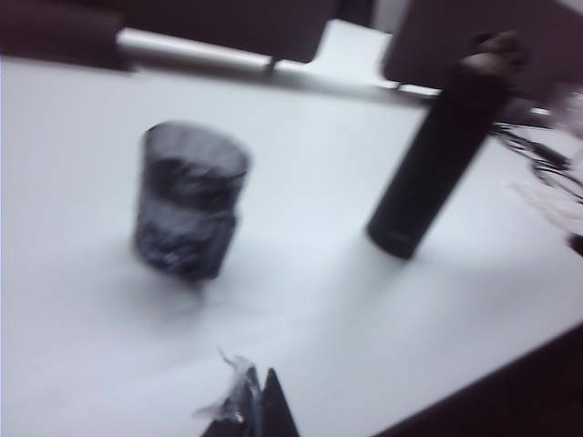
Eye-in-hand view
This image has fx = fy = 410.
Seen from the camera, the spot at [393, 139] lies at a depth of 77.5cm.
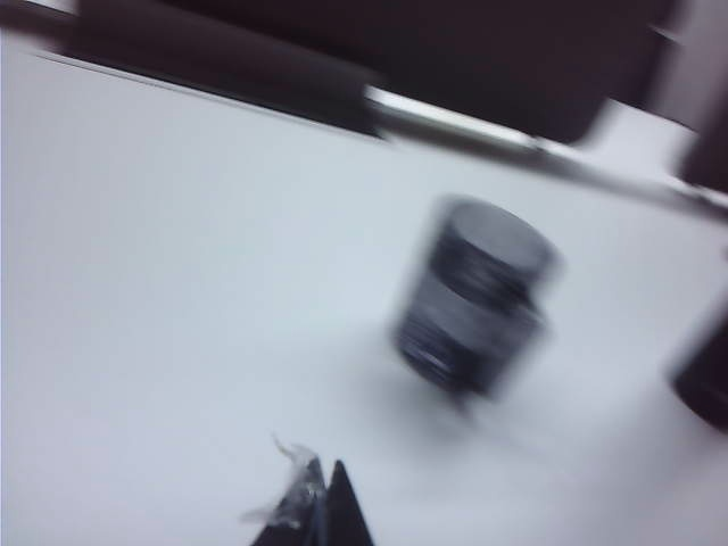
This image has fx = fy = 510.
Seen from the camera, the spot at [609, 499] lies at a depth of 30.4cm.
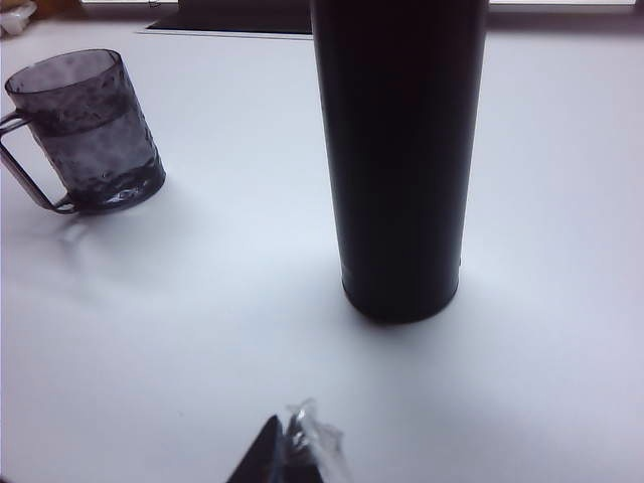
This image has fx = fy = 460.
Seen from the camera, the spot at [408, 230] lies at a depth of 20.2cm.
